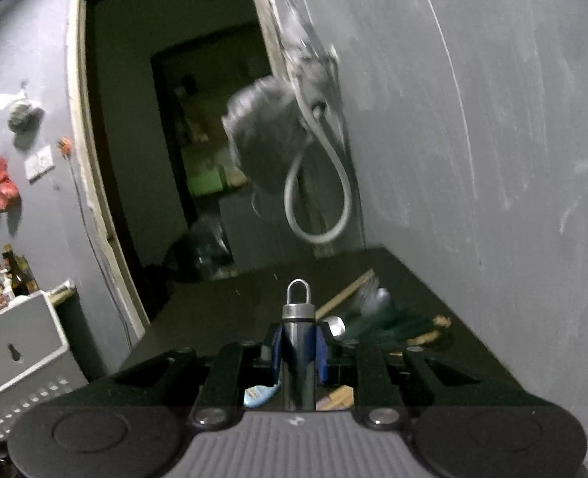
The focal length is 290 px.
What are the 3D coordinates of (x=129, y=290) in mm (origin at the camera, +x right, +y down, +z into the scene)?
(-588, 174, 930)

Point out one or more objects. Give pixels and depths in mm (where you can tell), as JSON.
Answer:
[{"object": "wooden stick", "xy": [346, 295], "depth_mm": 431}, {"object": "metal-handled utensil", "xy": [298, 341], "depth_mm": 116}, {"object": "spoon", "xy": [336, 325]}]

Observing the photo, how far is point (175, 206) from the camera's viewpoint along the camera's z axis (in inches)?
78.36

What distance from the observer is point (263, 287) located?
1.760 ft

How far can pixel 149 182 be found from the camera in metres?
1.866

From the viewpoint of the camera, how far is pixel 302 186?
2.763 feet

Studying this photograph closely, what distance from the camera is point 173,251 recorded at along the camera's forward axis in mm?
1823

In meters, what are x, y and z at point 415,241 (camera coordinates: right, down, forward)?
(0.187, 0.002, 0.429)

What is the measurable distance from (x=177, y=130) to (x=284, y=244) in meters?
1.345

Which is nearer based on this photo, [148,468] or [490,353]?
[148,468]

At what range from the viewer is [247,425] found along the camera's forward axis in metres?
0.051

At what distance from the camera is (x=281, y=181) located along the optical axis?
2.446 ft

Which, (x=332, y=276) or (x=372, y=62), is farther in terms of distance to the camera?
(x=332, y=276)

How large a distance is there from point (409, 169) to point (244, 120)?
0.385m

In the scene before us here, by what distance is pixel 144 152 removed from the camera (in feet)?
6.002

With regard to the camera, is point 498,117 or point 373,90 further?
point 373,90

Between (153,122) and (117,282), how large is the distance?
1408mm

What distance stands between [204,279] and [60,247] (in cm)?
100.6
